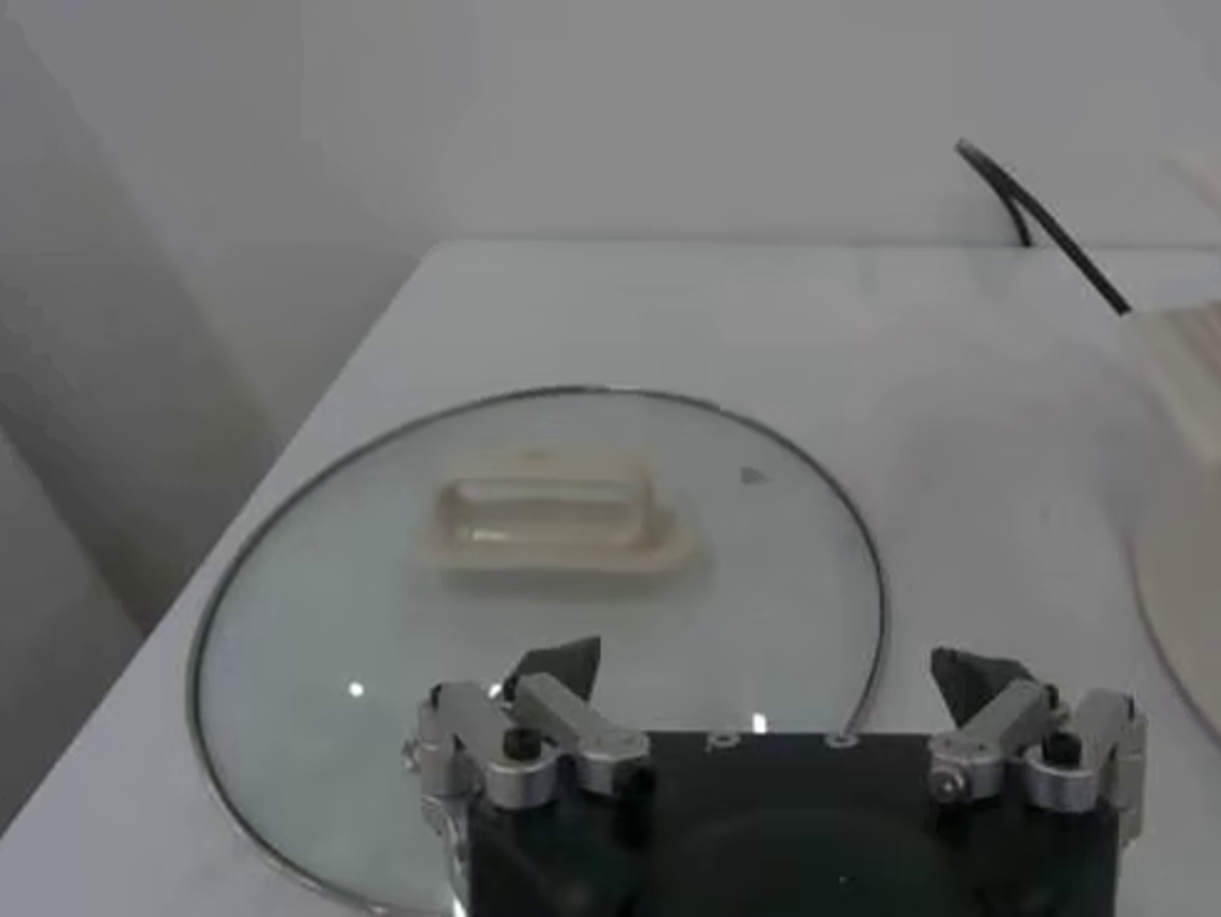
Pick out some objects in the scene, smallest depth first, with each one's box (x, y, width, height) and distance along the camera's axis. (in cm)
glass pot lid: [187, 389, 700, 523]; 31.0 cm
black power cord: [954, 140, 177, 176]; 47.3 cm

